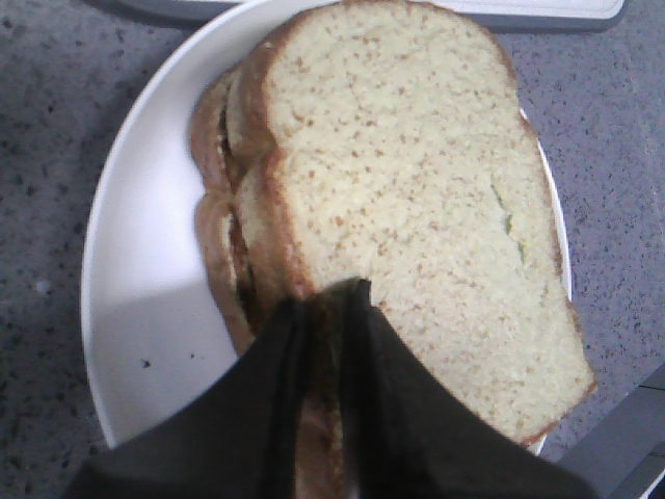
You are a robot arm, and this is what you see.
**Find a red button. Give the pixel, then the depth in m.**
not in this picture

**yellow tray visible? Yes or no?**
no

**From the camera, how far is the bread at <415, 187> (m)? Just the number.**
0.141

